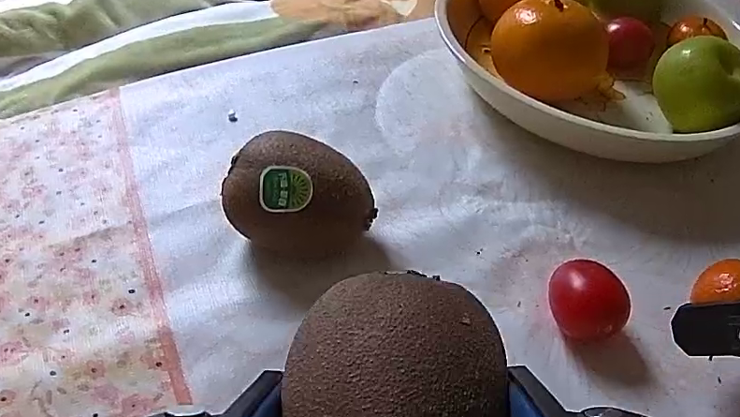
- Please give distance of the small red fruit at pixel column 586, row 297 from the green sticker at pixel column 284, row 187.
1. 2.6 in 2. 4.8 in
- 2
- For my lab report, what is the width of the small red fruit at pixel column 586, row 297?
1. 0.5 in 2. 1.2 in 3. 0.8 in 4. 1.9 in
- 2
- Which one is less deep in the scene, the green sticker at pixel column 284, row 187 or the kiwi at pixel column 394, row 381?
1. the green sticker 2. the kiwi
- 2
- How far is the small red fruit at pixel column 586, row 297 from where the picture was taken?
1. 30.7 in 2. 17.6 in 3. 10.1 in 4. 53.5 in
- 3
